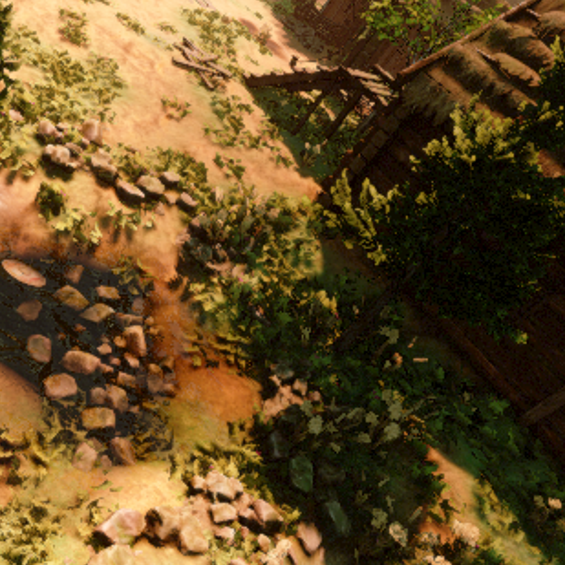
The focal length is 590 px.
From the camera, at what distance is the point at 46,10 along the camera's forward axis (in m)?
13.1

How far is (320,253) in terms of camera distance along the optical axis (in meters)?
12.7

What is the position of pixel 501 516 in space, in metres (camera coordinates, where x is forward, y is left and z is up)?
(10.38, -3.30, -3.60)

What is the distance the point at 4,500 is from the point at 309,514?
4.30m

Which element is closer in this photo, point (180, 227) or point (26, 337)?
point (26, 337)

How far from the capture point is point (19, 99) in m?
10.6

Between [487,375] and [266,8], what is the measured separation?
19164 millimetres

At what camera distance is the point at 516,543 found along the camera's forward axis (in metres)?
10.2

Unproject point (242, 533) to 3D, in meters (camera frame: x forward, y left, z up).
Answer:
(7.70, 0.57, -3.10)

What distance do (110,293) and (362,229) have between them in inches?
178

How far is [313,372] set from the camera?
10.9m

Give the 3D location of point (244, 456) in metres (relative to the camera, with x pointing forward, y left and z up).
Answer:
(8.92, 0.63, -2.51)

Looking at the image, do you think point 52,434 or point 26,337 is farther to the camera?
point 26,337

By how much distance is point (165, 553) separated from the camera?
7.05 metres

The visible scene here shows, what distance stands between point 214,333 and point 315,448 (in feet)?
8.62

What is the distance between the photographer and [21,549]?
5949mm

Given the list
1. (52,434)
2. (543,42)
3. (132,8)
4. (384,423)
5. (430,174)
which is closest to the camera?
(52,434)

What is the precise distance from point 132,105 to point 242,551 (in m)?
9.62

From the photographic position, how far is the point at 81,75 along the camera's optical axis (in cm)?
1224

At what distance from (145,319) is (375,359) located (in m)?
4.42

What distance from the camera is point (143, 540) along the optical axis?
7.07 m

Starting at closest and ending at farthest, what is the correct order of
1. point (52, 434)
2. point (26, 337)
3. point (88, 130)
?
point (52, 434) → point (26, 337) → point (88, 130)

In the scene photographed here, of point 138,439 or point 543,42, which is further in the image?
point 543,42
